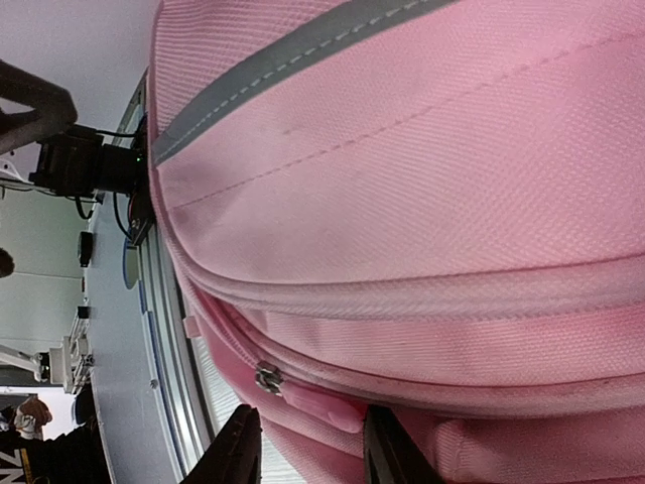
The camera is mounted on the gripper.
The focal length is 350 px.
[request] Report the depth value at the metal zip slider located at (267, 377). Give it in millimetres.
[reply] 111
[request] Going by depth from the camera, is point (129, 328) the nearer one relative to point (350, 463)? Write 1 for yes and 0 for no.
[reply] 0
[request] From this vantage point, how far off is point (204, 57) (millimetres)?
[reply] 97
[request] Next: point (161, 306) or point (245, 48), which is closer to the camera?
[reply] point (245, 48)
[request] Estimate depth: point (379, 219). Give it in millimetres.
[reply] 68
[request] What's the range from the camera to point (377, 363) (millimetres)?
[reply] 86
[request] Kindly provide the distance between the metal zip slider located at (267, 377) and point (204, 57). Give it in millimetres.
[reply] 107
